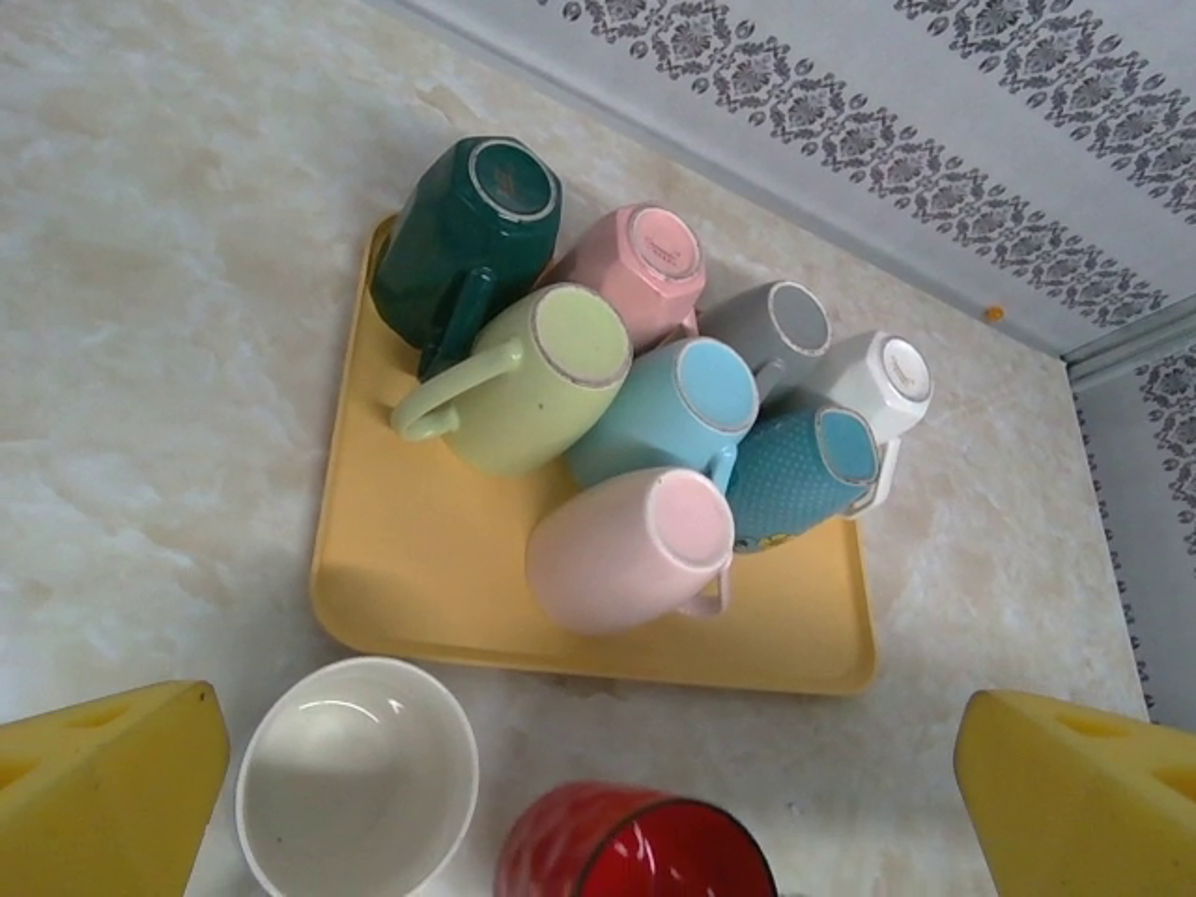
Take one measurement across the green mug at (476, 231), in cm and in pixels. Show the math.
Physical size ≈ 12.6 cm
Endpoints: (389, 324), (542, 162)
Size in the image = √((542 − 389)² + (324 − 162)²) = 223 px
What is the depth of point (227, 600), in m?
0.339
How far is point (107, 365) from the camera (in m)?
0.349
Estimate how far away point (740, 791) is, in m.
0.436
